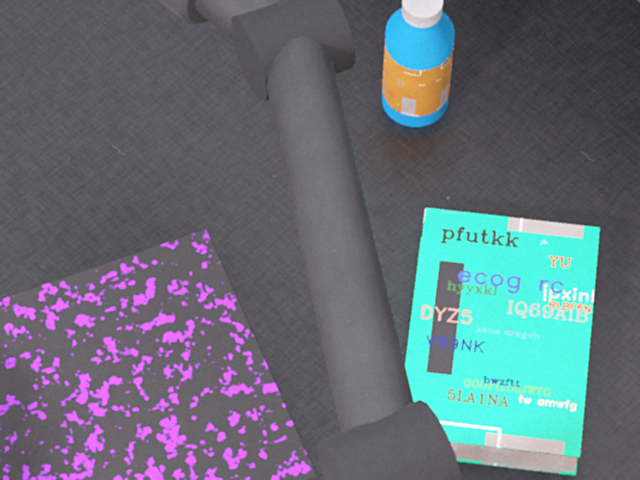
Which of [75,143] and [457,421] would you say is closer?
[457,421]

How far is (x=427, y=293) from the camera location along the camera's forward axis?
6.584 ft

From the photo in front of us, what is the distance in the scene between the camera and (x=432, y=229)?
2034 mm

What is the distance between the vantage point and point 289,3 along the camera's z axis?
1.805 meters

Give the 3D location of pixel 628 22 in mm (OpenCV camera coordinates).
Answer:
(245, -172, 2170)

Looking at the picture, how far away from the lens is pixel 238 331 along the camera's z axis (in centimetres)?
202.2

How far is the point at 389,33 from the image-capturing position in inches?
80.53

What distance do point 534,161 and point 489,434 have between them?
0.836ft

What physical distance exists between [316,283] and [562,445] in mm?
350

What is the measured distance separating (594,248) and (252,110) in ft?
0.961

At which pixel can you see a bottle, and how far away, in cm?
(417, 63), 204.2 cm

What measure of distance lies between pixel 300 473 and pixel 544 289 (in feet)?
0.743

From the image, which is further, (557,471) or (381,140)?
(381,140)

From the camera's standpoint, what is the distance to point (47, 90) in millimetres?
2129

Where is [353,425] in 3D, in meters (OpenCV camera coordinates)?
(0.019, 0.108, 1.589)

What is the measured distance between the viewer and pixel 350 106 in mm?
2126

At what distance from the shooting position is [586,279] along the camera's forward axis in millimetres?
2015

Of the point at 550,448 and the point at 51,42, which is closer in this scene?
the point at 550,448
